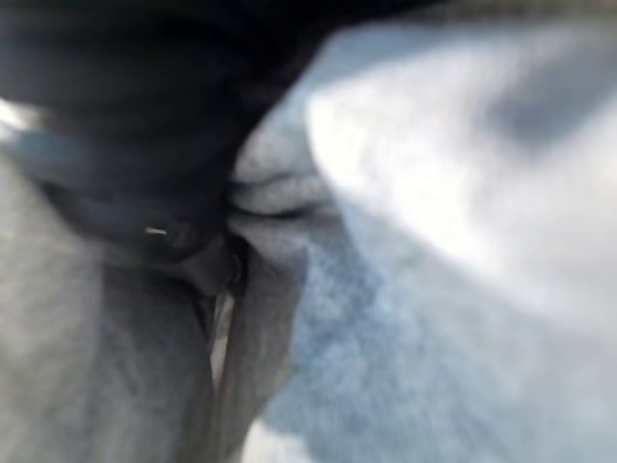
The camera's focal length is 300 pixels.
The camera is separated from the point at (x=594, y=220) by 50 mm.
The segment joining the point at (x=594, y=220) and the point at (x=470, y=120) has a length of 28 mm.
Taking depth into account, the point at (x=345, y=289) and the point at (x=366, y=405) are 25 mm apart.
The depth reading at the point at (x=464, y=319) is 62 mm.
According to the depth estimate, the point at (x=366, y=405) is 63 mm from the camera.
